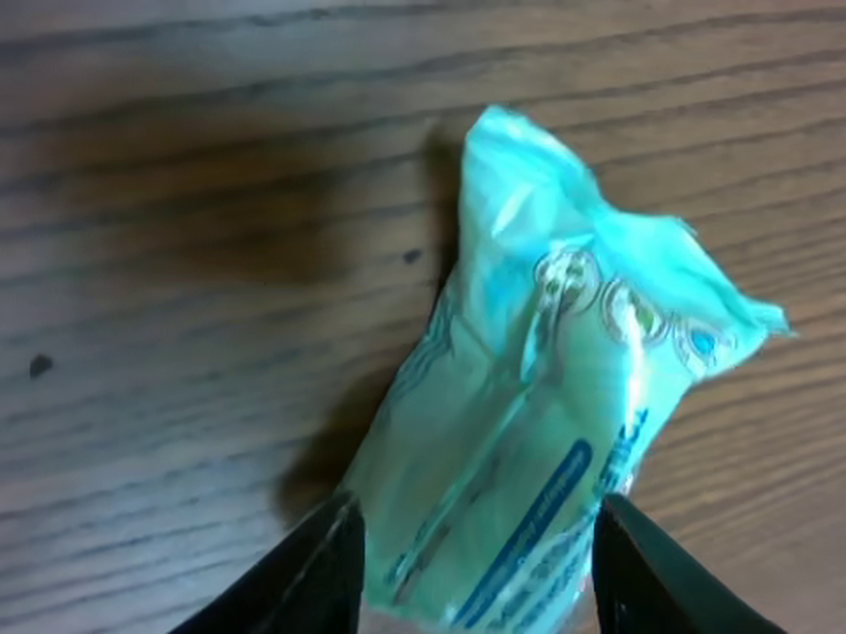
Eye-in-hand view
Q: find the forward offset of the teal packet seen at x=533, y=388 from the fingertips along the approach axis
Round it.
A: about 0.02 m
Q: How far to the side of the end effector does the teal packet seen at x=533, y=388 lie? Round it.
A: 0.01 m to the right
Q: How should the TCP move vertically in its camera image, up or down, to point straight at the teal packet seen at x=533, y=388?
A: up
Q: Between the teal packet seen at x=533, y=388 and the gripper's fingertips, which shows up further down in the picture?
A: the gripper's fingertips
